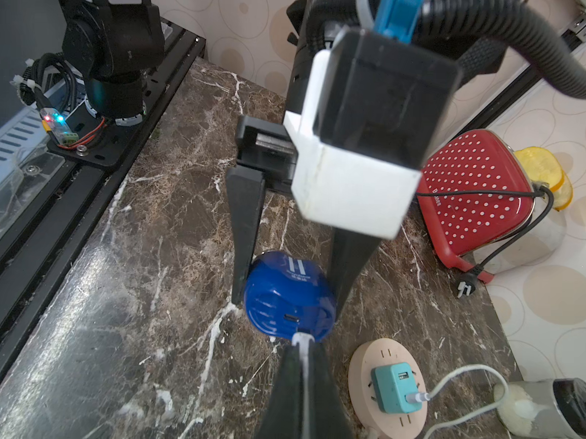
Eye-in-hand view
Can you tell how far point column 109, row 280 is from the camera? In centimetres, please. Approx. 26.5 centimetres
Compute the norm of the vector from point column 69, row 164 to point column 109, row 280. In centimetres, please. Approx. 15.0 centimetres
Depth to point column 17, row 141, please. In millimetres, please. Approx. 296 millimetres
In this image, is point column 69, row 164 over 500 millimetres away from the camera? Nope
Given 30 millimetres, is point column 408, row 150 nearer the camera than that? Nope
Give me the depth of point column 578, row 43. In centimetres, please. Approx. 50.1 centimetres
